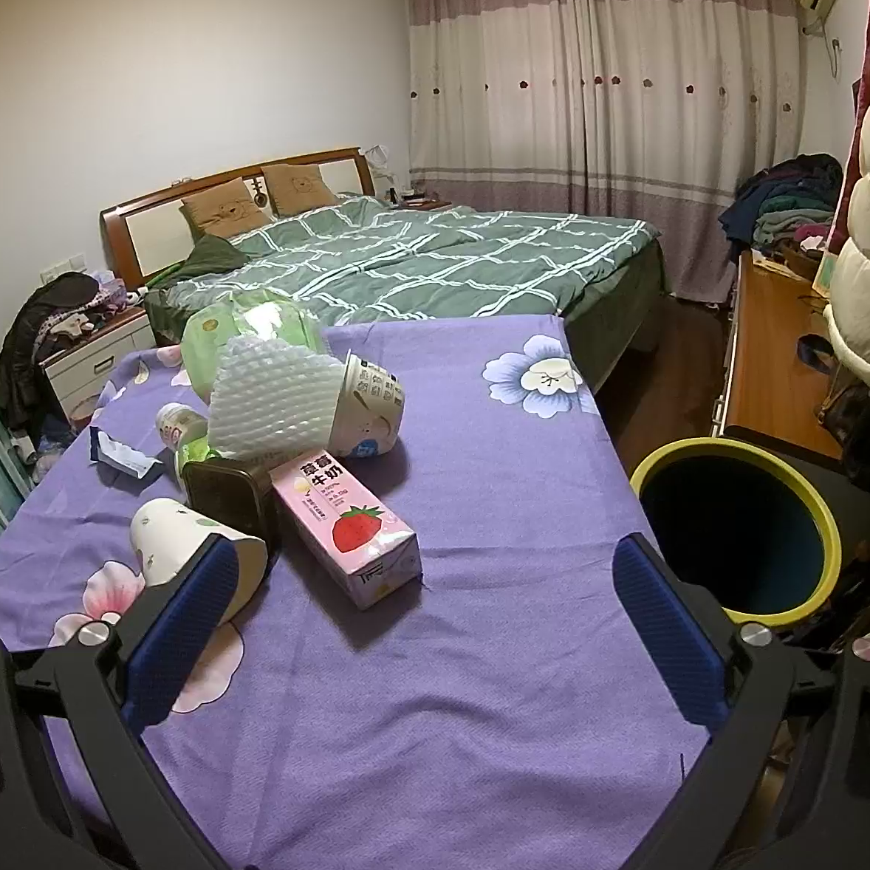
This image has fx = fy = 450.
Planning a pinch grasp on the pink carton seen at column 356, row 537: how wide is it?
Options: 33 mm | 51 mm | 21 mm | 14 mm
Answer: 51 mm
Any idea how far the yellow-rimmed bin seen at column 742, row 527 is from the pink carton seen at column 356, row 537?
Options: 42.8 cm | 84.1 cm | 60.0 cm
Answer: 42.8 cm
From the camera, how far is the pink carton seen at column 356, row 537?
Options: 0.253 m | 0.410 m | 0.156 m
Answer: 0.253 m
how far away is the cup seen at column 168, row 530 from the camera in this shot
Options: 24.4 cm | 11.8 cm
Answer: 24.4 cm
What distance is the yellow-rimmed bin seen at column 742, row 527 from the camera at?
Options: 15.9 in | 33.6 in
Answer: 15.9 in
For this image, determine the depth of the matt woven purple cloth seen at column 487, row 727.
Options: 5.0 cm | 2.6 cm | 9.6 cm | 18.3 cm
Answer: 18.3 cm
